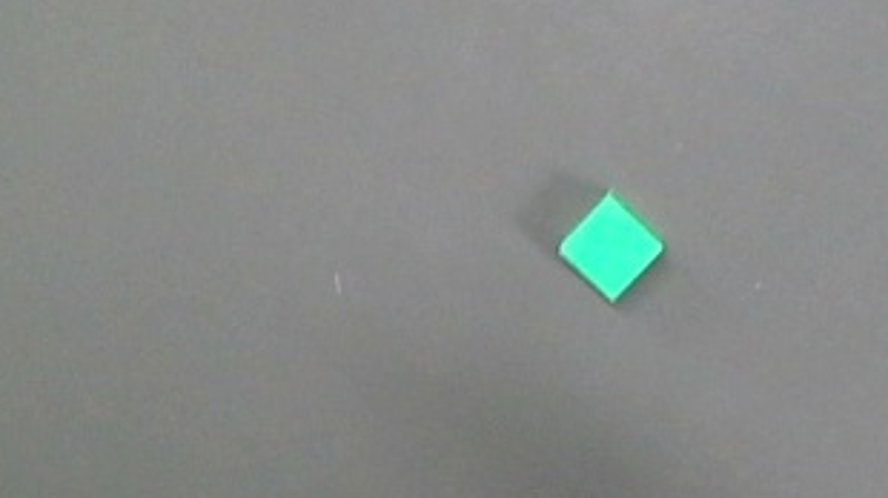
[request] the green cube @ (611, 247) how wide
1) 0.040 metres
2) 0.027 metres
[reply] 1)
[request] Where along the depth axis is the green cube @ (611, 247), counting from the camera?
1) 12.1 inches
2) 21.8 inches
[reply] 2)
